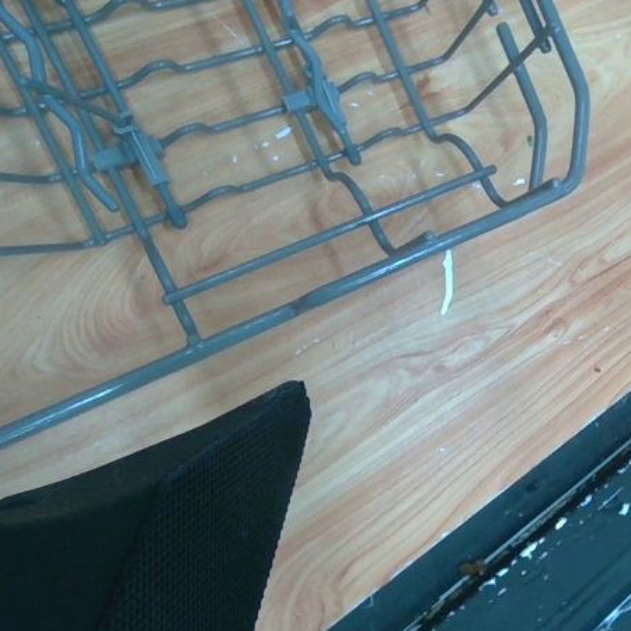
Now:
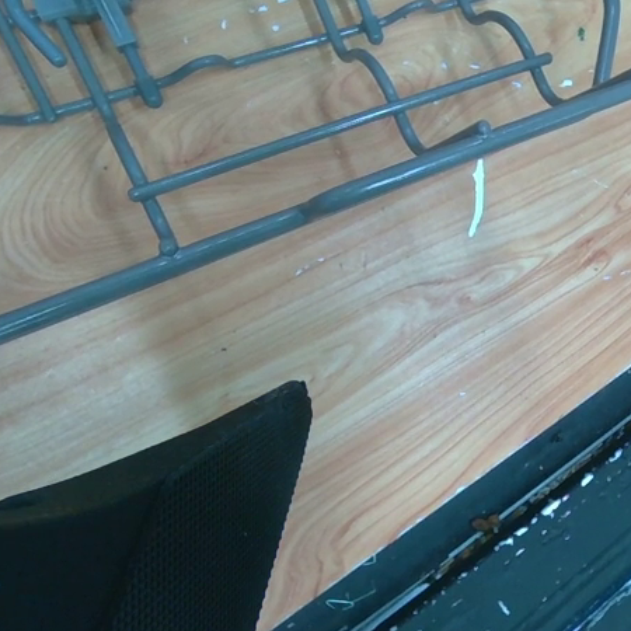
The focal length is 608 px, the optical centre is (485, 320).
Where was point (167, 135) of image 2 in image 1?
[190, 248]
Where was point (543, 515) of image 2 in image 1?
[522, 557]
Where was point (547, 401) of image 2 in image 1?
[519, 453]
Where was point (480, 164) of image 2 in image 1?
[448, 254]
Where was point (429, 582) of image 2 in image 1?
[422, 623]
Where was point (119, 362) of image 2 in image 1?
[152, 433]
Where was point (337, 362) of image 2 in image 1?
[332, 426]
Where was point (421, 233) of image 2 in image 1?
[400, 314]
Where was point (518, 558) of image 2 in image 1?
[500, 597]
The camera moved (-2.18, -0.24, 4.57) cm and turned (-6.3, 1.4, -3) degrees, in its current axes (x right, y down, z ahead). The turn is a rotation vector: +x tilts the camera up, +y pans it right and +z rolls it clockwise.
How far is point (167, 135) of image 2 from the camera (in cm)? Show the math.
Match in image 1: (190, 248)
Lens distortion: small
Corrected for the turn = (190, 248) rotated by (6.3, -1.4, 3) degrees = (171, 161)
Disparity in y = 161 - 135 = 26 px
Pixels from centre = 161 - 320 = -159 px
Depth = (focal length × move down - pixels from centre × move ahead) / disparity = (608 × (-0.24) - (-159) × 4.57) / 26 = (-145.92 - (-726.63)) / 26 = 580.71 / 26 = 22.3 cm
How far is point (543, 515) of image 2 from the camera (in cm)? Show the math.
Match in image 1: (522, 557)
Lens distortion: small
Corrected for the turn = (522, 557) rotated by (6.3, -1.4, 3) degrees = (496, 484)
Disparity in x = 496 - 543 = -47 px
Pixels from centre = 496 - 485 = 11 px
Depth = (focal length × move right - pixels from centre × move ahead) / disparity = (608 × (-2.18) - 11 × 4.57) / (-47) = (-1325.44 - 50.27) / (-47) = -1375.71 / (-47) = 29.3 cm
